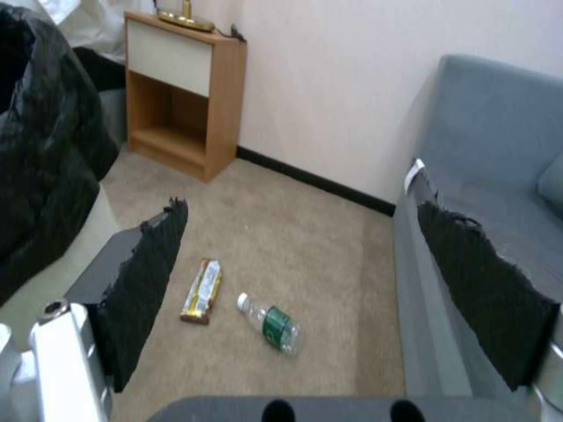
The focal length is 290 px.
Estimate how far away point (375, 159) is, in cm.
132.7
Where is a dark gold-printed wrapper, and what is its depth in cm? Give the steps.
Position in the image: (202, 291)
Edge pixels: (192, 321), (213, 259)
Apparent size = sqrt((213 - 192)^2 + (321 - 259)^2) = 65 px
Physical size ≈ 17.6 cm
Depth = focal length * physical size / apparent size = 290 * 17.6 / 65 = 78.5 cm
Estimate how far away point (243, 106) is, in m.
1.43
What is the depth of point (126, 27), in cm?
110.3
